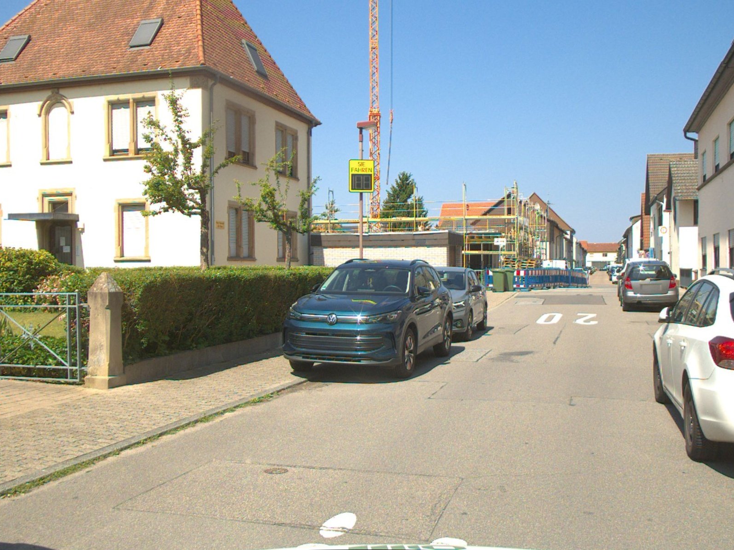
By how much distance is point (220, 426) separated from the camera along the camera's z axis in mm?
7564

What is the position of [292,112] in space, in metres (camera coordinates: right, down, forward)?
(-3.19, -6.62, 31.59)

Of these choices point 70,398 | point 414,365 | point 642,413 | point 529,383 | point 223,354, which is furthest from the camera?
point 223,354

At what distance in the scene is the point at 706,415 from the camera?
5.74 m

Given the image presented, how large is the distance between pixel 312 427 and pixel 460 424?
1.49m

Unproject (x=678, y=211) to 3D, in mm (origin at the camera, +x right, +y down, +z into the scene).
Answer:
(17226, -3348, 40977)

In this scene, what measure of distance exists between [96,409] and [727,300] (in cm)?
632

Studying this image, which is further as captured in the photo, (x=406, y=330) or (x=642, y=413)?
(x=406, y=330)

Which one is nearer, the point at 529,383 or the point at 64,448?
the point at 64,448

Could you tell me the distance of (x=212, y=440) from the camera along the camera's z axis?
22.8 ft

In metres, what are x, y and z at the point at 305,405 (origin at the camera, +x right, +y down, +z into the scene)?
(-0.71, 1.45, 8.64)

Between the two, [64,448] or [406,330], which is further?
[406,330]

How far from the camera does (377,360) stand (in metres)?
10.1

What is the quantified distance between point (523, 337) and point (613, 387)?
6.54m

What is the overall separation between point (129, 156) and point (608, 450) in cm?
2253

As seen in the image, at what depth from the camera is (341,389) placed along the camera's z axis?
983cm

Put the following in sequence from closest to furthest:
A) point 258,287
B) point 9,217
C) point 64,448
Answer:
1. point 64,448
2. point 258,287
3. point 9,217

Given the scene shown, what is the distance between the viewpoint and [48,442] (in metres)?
6.68

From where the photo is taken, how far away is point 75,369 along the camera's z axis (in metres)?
9.18

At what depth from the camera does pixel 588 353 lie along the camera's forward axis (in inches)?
520

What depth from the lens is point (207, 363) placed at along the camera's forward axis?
11.2m

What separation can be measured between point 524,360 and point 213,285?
524cm

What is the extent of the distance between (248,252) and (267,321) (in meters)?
15.8
